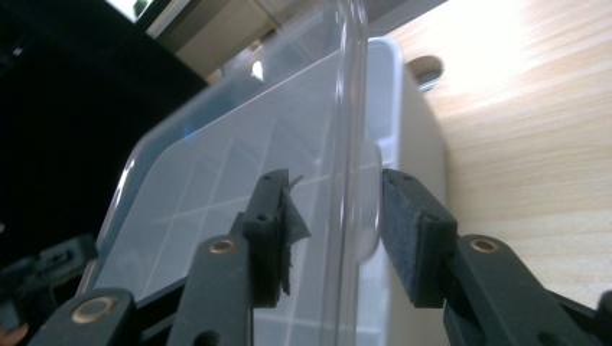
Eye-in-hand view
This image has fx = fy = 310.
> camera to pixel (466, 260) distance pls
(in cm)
Pixel (466, 260) sits about 6.5 cm away.
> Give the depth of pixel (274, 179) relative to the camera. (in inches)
I'd say 4.1 in.
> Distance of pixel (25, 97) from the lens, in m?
Around 1.140 m.
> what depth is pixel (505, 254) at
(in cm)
The camera is 6.6 cm from pixel (505, 254).
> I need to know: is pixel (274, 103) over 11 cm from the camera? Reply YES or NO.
YES
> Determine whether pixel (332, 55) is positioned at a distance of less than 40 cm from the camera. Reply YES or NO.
YES
